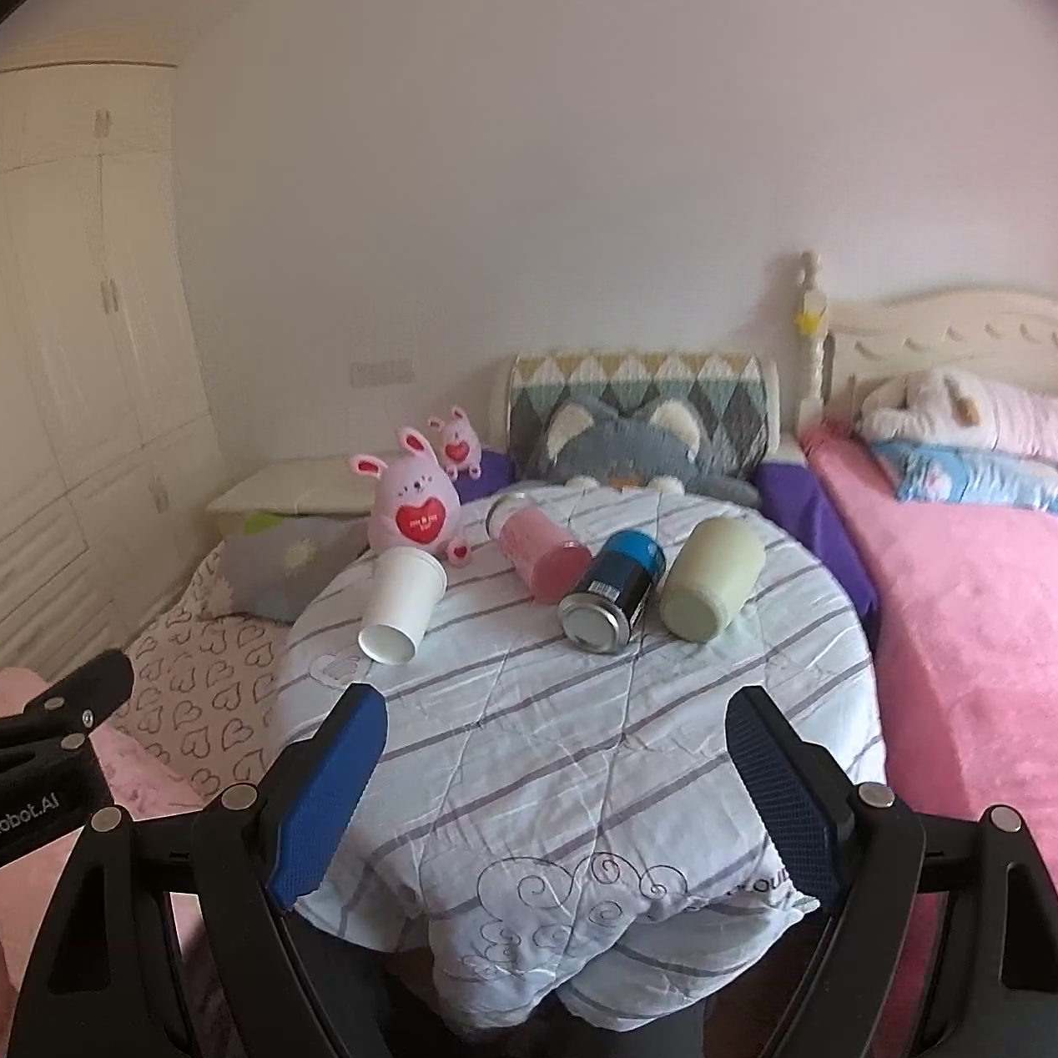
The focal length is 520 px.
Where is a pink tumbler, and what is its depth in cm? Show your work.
Location: (542, 548)
Edge pixels: (514, 566), (555, 524)
Apparent size = √((555 - 514)² + (566 - 524)²) = 59 px
True size ≈ 5.7 cm
Distance from the camera = focal length × true size / apparent size = 520 × 5.7 / 59 = 50.2 cm
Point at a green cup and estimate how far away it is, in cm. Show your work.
Location: (713, 575)
Edge pixels: (676, 559), (746, 599)
Apparent size = √((746 - 676)² + (599 - 559)²) = 81 px
True size ≈ 7.0 cm
Distance from the camera = focal length × true size / apparent size = 520 × 7.0 / 81 = 44.9 cm
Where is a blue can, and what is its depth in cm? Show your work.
Location: (602, 612)
Edge pixels: (586, 570), (642, 612)
Apparent size = √((642 - 586)² + (612 - 570)²) = 70 px
True size ≈ 5.9 cm
Distance from the camera = focal length × true size / apparent size = 520 × 5.9 / 70 = 43.8 cm
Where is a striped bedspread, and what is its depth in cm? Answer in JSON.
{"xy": [556, 823], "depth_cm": 29.4}
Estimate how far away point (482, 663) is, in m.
0.432
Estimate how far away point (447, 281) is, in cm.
138.0
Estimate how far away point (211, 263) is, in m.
1.466
